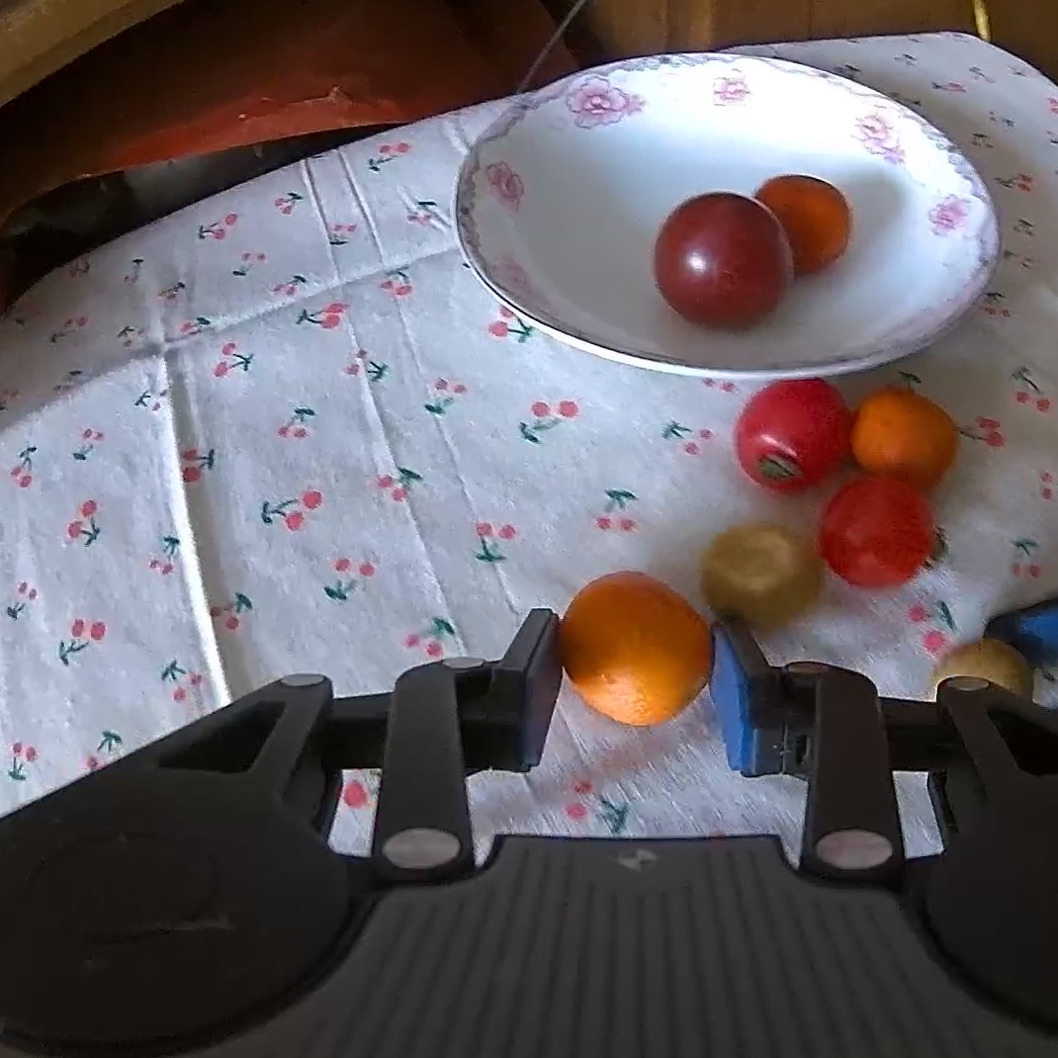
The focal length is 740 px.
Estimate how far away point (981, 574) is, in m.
0.182
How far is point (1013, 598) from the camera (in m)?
0.178
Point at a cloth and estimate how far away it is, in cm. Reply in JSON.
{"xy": [286, 466], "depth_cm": 20.2}
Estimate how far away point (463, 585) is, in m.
0.182
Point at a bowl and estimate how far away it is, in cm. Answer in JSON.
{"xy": [592, 189], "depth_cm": 26.6}
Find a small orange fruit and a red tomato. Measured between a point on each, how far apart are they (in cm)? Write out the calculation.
Small orange fruit: at (810, 220), depth ≈ 22.1 cm
Red tomato: at (876, 530), depth ≈ 16.9 cm
Gap in the image plane ≈ 9.3 cm
Depth gap = 22.1 − 16.9 = 5.2 cm
Distance = √(gap in the image plane² + depth gap²) = √(9.3² + 5.2²) = 10.7 cm
